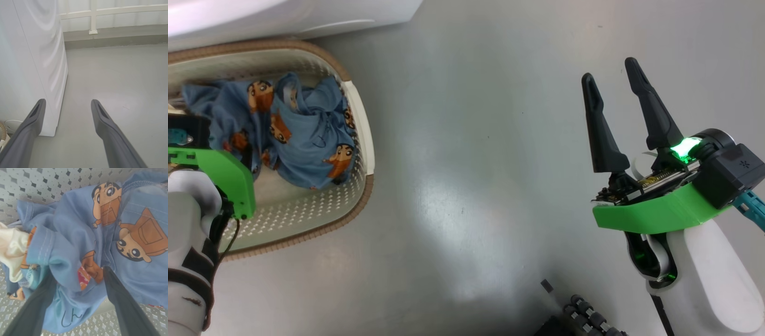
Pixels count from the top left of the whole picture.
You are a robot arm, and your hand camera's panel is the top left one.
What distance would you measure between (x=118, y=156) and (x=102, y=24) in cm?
123.6

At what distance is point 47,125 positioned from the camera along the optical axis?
1.131 feet

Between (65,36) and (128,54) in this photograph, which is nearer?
(128,54)

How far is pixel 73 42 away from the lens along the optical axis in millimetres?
987

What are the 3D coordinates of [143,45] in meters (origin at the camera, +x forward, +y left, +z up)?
(0.999, -0.459, 0.302)

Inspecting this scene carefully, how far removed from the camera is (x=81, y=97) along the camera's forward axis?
0.59 meters

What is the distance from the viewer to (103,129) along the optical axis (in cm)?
8.1

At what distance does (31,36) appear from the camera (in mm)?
239

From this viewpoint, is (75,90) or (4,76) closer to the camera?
(4,76)

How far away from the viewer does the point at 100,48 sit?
3.284 ft

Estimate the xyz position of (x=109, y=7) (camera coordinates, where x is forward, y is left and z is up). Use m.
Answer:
(0.978, -0.195, 0.602)

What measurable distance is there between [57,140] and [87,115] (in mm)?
167

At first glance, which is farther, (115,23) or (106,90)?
(115,23)

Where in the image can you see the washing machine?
[9,58]

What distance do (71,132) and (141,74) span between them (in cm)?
52.2

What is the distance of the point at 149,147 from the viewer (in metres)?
0.41

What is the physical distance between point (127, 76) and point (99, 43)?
425mm

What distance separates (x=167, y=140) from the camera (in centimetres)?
42.6
